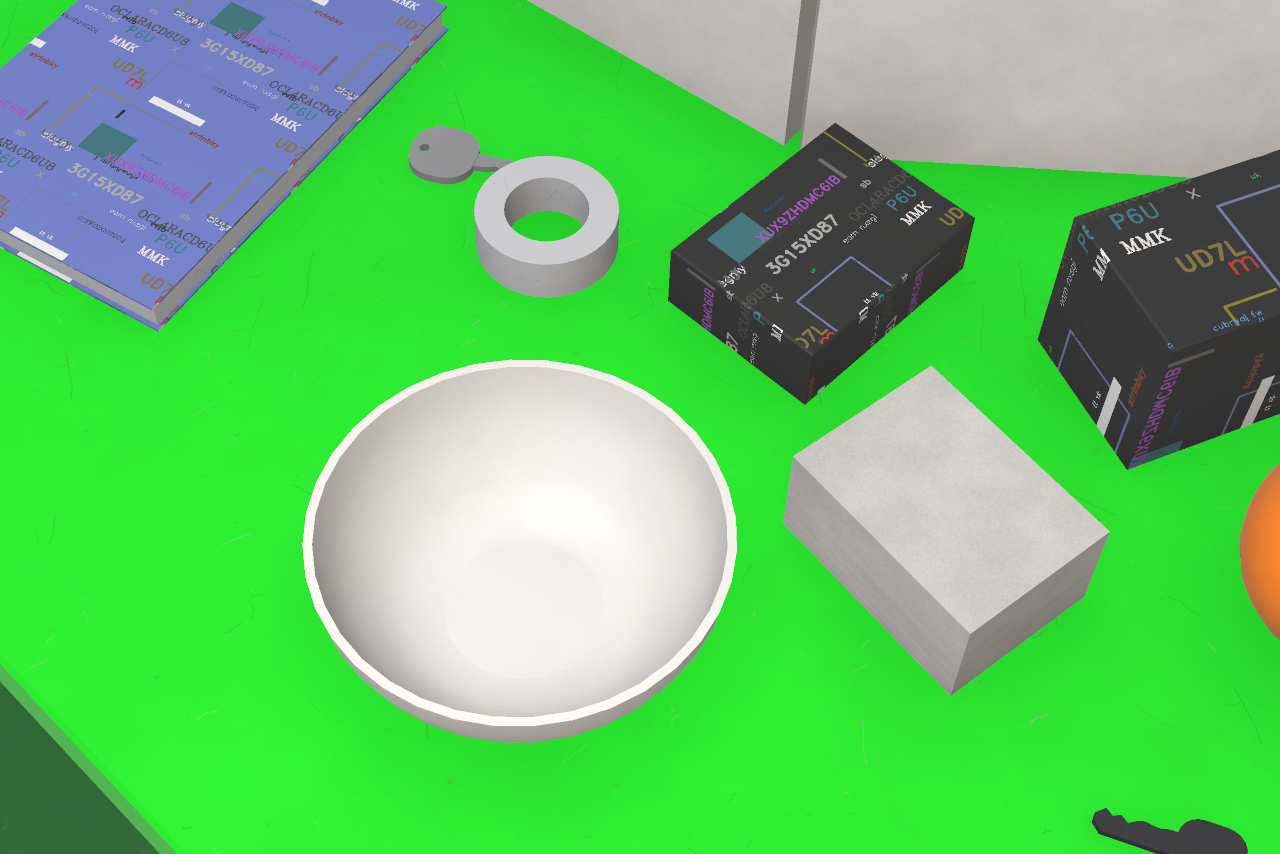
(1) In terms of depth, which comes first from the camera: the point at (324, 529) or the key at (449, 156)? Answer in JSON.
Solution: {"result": "point at (324, 529)"}
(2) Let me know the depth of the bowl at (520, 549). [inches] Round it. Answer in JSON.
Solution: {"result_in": 27}
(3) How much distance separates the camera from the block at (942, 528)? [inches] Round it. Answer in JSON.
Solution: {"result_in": 25}
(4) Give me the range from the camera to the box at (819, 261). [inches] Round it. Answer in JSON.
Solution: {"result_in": 29}
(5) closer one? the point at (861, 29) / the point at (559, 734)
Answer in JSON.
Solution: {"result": "point at (559, 734)"}
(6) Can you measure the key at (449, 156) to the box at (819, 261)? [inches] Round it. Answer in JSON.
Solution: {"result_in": 6}
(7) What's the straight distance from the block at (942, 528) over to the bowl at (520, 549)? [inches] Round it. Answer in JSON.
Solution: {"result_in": 6}
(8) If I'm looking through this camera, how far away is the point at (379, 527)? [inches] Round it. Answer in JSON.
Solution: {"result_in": 26}
